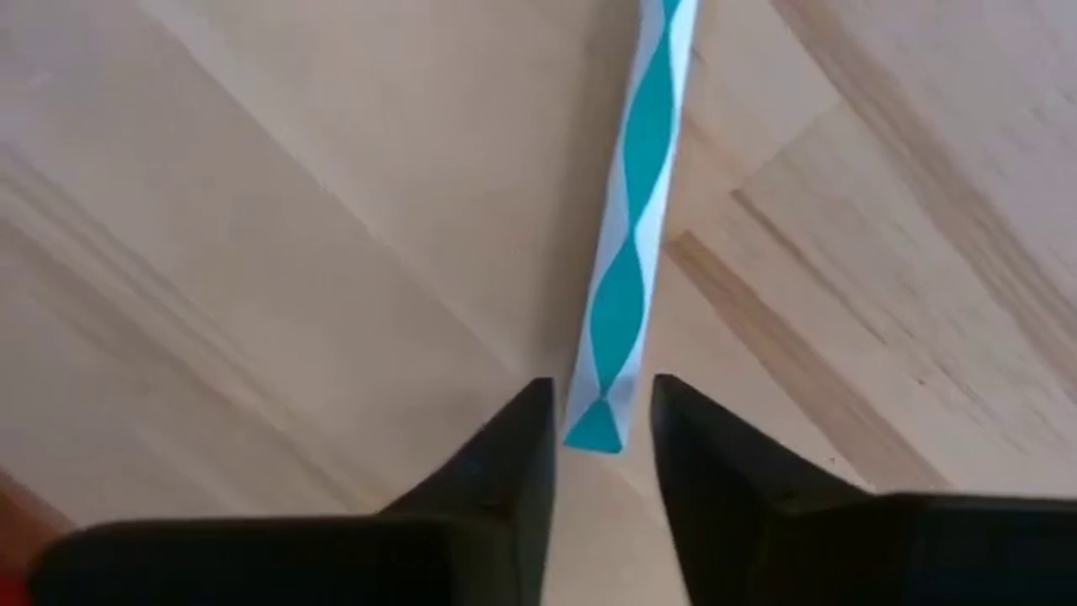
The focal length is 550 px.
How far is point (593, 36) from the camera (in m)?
0.102
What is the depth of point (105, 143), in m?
0.119
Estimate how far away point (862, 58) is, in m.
0.098
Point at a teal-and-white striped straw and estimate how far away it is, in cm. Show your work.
Location: (638, 202)
Edges: (601, 219), (662, 229)
Size in the image = √((662 - 601)² + (229 - 219)²) = 62 px
Real size ≈ 1.1 cm
Depth = focal length × real size / size in the image = 550 × 1.1 / 62 = 9.8 cm
